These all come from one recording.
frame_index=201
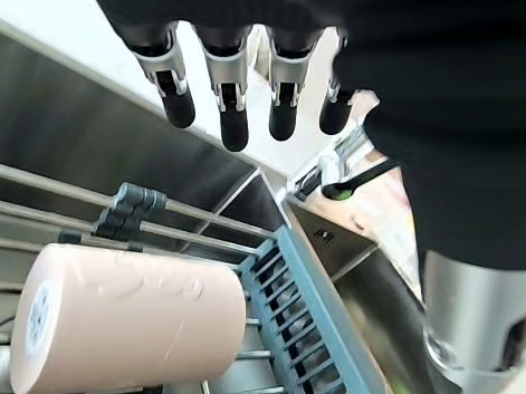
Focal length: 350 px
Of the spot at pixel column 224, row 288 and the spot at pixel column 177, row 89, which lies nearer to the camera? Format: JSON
{"result": "spot at pixel column 177, row 89"}
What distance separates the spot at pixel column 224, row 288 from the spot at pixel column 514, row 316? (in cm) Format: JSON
{"result_cm": 17.9}
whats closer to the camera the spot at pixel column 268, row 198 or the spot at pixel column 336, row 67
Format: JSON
{"result": "spot at pixel column 336, row 67"}
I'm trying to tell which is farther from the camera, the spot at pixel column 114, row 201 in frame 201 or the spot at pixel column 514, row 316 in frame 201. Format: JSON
{"result": "spot at pixel column 114, row 201 in frame 201"}
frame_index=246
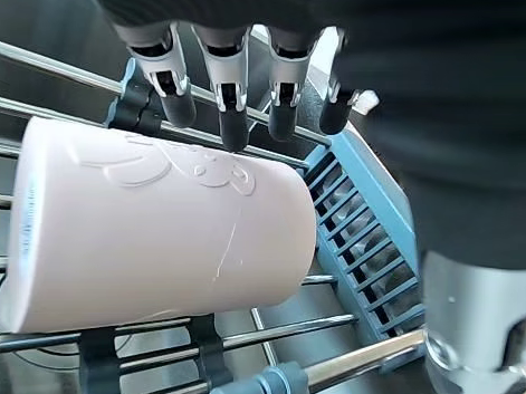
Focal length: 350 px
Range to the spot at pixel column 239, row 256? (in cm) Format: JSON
{"result_cm": 13.8}
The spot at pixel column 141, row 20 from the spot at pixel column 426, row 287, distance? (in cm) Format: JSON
{"result_cm": 8.5}
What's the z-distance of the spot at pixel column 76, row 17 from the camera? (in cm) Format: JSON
{"result_cm": 31.1}
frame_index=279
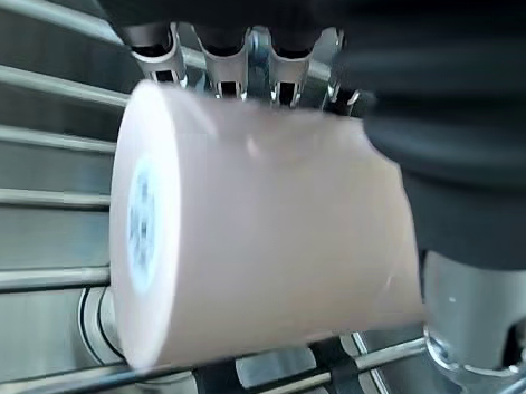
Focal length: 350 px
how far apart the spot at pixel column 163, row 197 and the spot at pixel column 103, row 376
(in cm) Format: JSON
{"result_cm": 8.2}
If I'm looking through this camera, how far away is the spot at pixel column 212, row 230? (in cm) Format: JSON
{"result_cm": 7.9}
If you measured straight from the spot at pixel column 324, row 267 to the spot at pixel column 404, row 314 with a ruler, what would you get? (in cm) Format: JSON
{"result_cm": 3.5}
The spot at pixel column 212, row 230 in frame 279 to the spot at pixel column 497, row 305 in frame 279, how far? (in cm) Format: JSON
{"result_cm": 5.8}
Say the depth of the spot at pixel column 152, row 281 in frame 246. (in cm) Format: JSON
{"result_cm": 12.2}
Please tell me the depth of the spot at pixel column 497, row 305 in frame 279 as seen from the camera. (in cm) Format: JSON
{"result_cm": 6.1}
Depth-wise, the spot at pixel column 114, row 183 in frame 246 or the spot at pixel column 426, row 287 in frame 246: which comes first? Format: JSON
{"result": "spot at pixel column 426, row 287 in frame 246"}
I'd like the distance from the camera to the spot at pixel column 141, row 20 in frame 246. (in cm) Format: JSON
{"result_cm": 8.0}
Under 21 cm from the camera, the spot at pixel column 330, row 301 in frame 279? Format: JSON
{"result": true}
